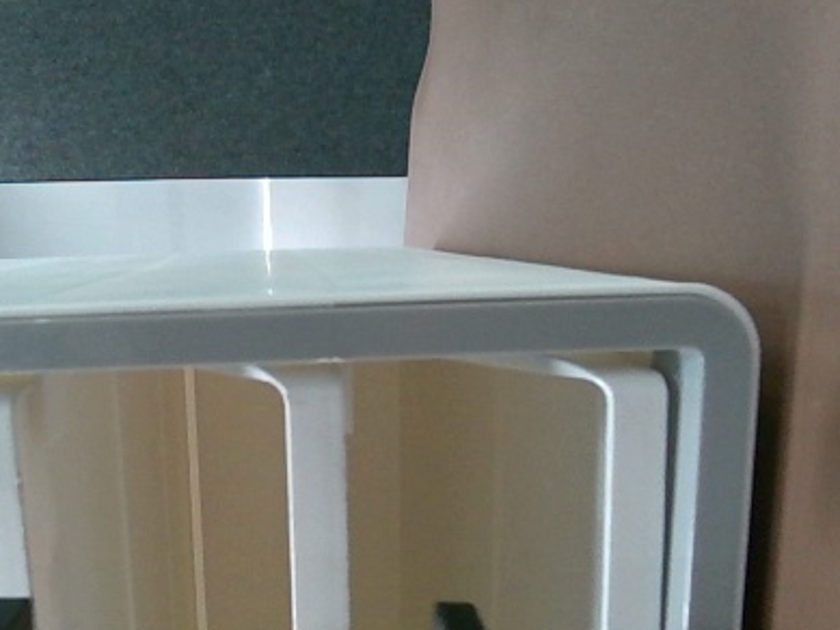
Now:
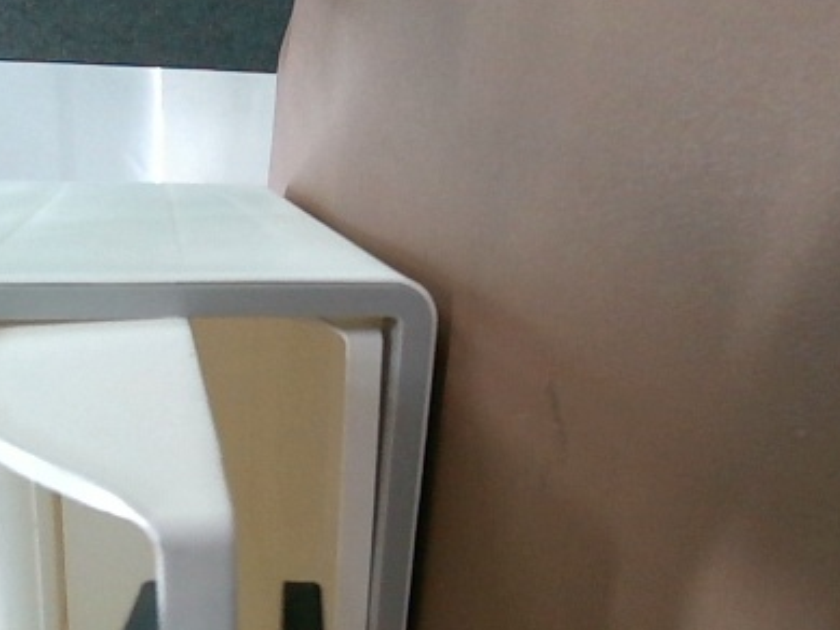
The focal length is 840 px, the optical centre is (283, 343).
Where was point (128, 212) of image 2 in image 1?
[250, 265]
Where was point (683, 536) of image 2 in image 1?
out of view
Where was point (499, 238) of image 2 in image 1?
out of view
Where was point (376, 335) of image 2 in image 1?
[655, 379]
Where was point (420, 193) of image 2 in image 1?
[683, 179]
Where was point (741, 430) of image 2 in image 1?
out of view
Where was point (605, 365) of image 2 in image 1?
out of view
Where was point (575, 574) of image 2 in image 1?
out of view
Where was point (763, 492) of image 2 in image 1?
out of view
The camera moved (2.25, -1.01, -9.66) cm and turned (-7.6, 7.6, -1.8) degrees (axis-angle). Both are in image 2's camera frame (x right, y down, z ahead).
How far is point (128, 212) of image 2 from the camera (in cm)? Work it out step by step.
Match in image 1: (250, 265)
Lens distortion: small
Without the rotation = (250, 265) rotated by (7.6, -7.6, 1.8) degrees = (139, 146)
Parallax in y = 146 - 212 = -66 px
Pixels from centre = 146 - 343 = -197 px
Depth = (focal length · move down - pixels from centre · move ahead) / parallax = (840 · (-1.01) - (-197) · (-9.66)) / (-66) = (-848.4 - 1903.02) / (-66) = -2751.42 / (-66) = 41.7 cm
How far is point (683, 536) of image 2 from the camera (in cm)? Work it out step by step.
Match in image 1: out of view, so can't triangulate
Estimated depth ≈ 14.9 cm
